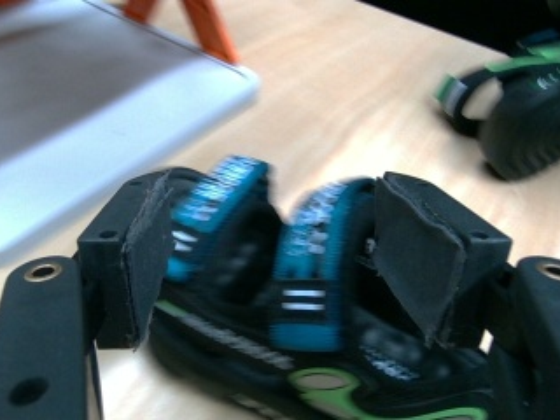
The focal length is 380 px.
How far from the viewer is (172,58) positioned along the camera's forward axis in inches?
12.38

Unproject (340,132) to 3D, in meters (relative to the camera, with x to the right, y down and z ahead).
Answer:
(0.046, -0.060, 0.297)

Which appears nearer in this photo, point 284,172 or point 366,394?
point 366,394

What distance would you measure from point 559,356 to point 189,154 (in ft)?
0.758

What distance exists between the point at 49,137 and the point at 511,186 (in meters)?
0.320

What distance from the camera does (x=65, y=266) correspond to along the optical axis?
0.230 ft

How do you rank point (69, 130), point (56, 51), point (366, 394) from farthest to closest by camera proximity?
point (56, 51)
point (69, 130)
point (366, 394)

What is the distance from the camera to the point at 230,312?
0.131 meters

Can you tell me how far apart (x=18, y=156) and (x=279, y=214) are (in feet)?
0.562

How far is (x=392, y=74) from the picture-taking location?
37.1 cm

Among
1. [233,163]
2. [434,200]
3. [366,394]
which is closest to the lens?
[434,200]

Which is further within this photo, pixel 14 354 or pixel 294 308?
pixel 294 308

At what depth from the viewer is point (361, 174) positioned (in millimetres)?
269

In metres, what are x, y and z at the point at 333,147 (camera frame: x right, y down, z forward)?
(0.038, -0.046, 0.283)

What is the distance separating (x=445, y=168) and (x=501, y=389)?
24.1 cm

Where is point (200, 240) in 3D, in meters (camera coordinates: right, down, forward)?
(-0.030, 0.011, 0.141)

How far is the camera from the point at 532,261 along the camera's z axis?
74 mm

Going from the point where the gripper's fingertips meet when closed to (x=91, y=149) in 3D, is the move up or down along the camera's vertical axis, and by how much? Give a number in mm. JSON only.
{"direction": "up", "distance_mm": 34}

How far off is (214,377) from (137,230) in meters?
0.090

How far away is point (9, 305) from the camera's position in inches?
2.35

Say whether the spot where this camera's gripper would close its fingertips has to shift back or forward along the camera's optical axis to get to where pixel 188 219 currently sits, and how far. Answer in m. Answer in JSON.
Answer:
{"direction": "forward", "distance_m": 0.038}

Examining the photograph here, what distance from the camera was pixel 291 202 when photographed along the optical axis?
241mm

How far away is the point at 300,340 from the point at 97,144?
0.194 meters

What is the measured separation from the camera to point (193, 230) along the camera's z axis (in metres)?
0.143

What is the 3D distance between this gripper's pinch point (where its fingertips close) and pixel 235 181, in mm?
51

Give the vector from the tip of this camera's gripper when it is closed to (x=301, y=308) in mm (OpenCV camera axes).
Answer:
(10, 33, 3)

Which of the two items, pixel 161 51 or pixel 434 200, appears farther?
pixel 161 51
